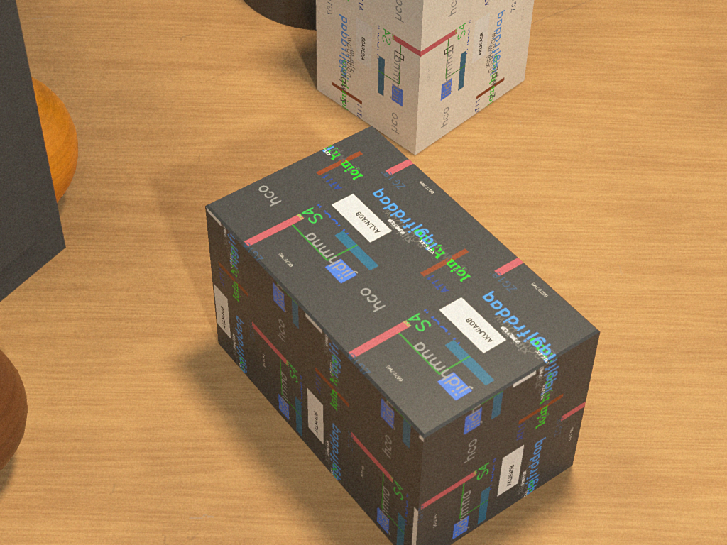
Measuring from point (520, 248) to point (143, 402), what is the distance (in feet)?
0.534

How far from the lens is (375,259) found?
1.513 ft

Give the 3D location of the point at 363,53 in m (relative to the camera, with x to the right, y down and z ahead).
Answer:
(0.000, -0.091, 0.591)

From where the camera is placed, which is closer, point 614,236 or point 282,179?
point 282,179

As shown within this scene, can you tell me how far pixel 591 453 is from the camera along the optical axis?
500 mm

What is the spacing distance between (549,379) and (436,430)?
46 mm

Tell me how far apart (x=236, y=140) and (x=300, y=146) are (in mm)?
28

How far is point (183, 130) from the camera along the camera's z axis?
2.010ft

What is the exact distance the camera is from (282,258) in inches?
18.15

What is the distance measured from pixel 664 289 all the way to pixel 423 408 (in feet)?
0.556

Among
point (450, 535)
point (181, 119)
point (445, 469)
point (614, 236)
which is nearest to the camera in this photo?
point (445, 469)

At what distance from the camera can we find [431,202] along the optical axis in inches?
18.88

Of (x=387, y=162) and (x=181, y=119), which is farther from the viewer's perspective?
(x=181, y=119)

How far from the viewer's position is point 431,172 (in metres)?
0.597

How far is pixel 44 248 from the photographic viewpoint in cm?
39.7

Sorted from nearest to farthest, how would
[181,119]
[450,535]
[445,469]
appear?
[445,469] < [450,535] < [181,119]

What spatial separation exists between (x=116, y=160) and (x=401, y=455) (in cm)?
22.7

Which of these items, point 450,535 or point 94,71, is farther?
point 94,71

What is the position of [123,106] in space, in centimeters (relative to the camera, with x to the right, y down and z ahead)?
(-10.5, -7.3, 62.3)

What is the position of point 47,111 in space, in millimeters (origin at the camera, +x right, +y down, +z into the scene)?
(-121, -62, 545)

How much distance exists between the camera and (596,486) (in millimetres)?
490

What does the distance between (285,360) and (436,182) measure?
0.143 metres

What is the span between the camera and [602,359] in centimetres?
52.9
